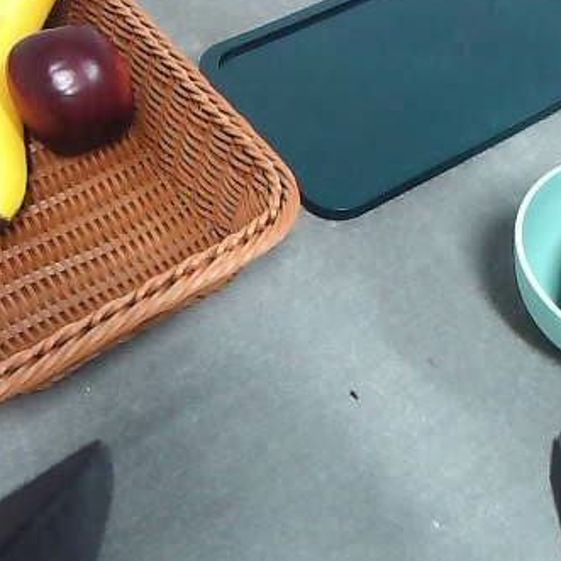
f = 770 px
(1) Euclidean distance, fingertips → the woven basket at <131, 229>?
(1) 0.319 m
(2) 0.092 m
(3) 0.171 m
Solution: (1) 0.319 m
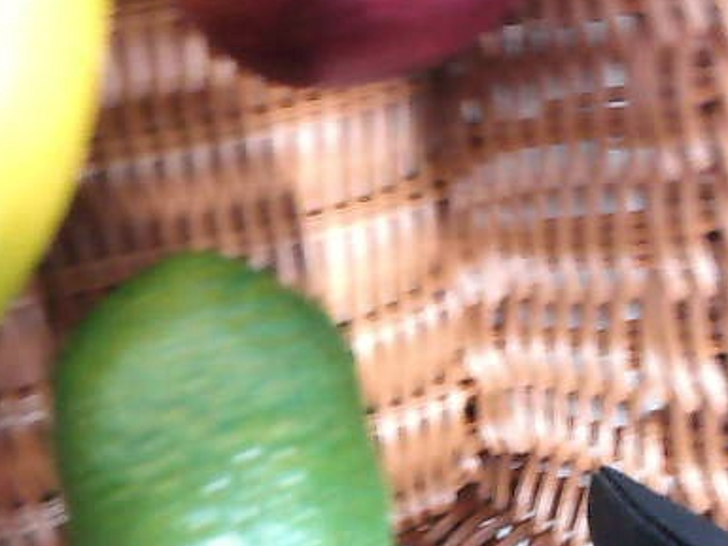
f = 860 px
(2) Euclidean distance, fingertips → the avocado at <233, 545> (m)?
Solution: 0.010 m
